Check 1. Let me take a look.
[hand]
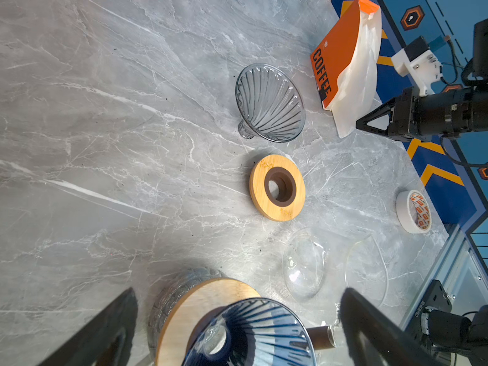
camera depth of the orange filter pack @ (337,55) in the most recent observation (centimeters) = 41
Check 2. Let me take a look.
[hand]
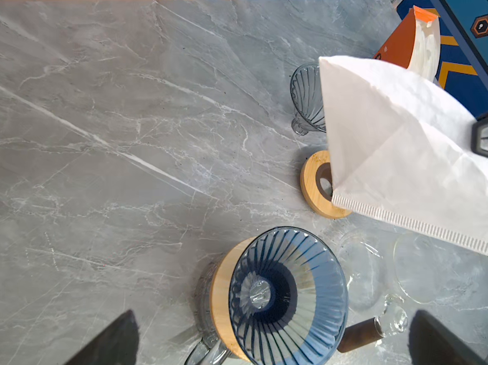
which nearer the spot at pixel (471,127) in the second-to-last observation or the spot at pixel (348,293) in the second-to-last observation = spot at pixel (348,293) in the second-to-last observation
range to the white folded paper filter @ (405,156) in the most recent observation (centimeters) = 15
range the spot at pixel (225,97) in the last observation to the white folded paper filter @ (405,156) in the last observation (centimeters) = 33
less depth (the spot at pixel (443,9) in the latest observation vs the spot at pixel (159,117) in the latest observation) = spot at pixel (159,117) in the latest observation
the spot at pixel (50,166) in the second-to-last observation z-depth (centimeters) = 23
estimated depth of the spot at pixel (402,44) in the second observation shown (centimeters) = 47
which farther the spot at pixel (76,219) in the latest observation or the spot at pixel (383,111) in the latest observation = spot at pixel (76,219) in the latest observation
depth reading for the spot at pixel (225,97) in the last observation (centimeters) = 44
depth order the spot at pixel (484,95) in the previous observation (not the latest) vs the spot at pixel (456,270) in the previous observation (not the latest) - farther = spot at pixel (456,270) in the previous observation (not the latest)
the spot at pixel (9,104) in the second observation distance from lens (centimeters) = 35
